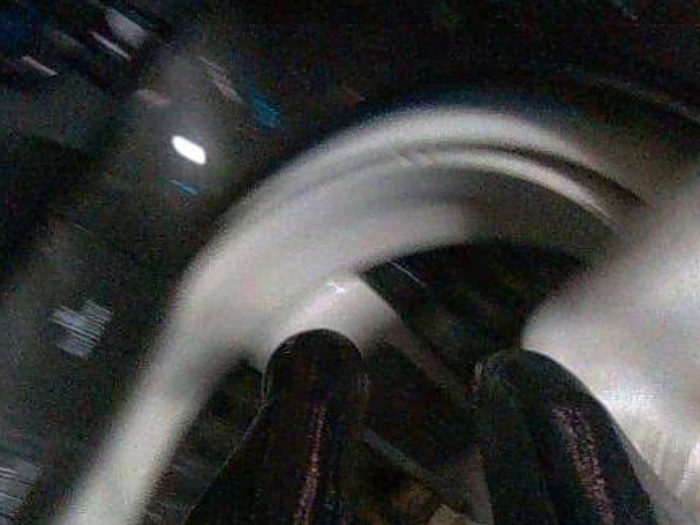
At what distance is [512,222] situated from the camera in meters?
0.354

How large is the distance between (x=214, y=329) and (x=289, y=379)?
0.321m

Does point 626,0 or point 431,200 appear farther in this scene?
point 431,200

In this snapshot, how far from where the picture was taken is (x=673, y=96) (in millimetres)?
255

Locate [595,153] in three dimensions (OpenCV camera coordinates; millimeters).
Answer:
(114, -50, 308)

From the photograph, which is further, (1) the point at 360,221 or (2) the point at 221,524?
(1) the point at 360,221

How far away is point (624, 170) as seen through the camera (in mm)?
298

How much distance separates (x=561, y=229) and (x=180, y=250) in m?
0.211

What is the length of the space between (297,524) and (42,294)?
0.999 ft

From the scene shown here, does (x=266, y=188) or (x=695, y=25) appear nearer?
(x=695, y=25)

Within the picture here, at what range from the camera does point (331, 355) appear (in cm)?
8.8

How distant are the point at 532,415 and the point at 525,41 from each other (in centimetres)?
25.1

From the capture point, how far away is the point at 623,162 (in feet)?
0.975

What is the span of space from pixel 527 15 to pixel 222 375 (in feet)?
0.855

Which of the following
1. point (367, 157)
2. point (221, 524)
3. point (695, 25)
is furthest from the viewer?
point (367, 157)

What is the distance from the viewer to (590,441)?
0.068 metres

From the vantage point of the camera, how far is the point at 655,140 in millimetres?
275

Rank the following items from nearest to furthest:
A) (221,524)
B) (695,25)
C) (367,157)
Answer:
(221,524) < (695,25) < (367,157)

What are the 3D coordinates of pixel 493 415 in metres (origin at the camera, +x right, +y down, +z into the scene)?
(0.020, 0.021, 0.088)

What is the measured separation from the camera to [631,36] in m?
0.257

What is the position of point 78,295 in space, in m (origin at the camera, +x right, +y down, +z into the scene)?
(-0.142, 0.018, 0.345)

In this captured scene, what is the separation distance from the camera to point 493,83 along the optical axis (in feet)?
1.049

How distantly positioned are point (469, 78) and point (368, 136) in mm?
63
